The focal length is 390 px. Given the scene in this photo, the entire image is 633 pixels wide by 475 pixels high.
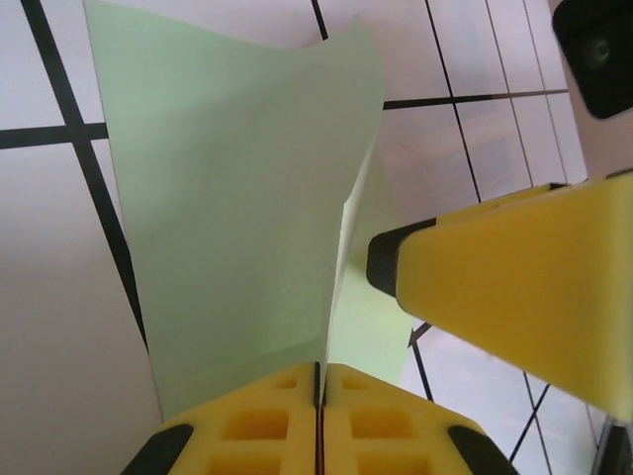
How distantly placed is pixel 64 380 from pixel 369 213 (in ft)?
0.384

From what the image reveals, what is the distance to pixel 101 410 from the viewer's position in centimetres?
8.6

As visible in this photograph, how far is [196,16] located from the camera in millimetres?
116

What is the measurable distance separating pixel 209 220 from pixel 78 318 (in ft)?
0.132

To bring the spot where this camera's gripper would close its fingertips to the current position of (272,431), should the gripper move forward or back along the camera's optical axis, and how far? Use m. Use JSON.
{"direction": "back", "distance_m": 0.021}

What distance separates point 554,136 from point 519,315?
0.373 metres

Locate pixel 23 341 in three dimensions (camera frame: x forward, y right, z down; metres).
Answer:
(0.078, -0.059, 0.021)

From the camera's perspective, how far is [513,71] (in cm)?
30.9

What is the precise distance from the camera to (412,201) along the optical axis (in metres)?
0.183

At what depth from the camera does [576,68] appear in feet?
0.419

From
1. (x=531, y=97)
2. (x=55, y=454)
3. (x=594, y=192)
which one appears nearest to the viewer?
(x=594, y=192)

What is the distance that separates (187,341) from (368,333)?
0.071 m

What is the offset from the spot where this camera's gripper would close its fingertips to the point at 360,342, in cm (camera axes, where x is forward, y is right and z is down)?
(5.0, 1.5, 0.4)

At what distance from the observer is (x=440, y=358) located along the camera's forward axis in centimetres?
18.1

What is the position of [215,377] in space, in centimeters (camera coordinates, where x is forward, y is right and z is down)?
(10.4, -2.7, 3.7)

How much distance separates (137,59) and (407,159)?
12.3 cm

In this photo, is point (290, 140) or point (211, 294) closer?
point (211, 294)

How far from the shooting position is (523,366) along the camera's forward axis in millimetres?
61

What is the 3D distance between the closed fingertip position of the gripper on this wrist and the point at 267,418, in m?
0.024

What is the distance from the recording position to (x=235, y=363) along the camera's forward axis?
10.9 cm

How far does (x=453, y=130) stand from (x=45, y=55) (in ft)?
0.638

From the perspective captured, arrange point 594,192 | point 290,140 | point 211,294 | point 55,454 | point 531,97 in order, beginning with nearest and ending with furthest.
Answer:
point 594,192 → point 55,454 → point 211,294 → point 290,140 → point 531,97

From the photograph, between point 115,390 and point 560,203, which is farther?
point 115,390

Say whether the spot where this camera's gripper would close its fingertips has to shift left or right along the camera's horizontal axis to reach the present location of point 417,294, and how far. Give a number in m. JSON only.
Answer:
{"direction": "right", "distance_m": 0.018}

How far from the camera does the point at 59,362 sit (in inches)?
3.23

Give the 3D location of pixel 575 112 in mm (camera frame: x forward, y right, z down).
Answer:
(445, 299, -146)

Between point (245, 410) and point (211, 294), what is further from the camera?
point (211, 294)
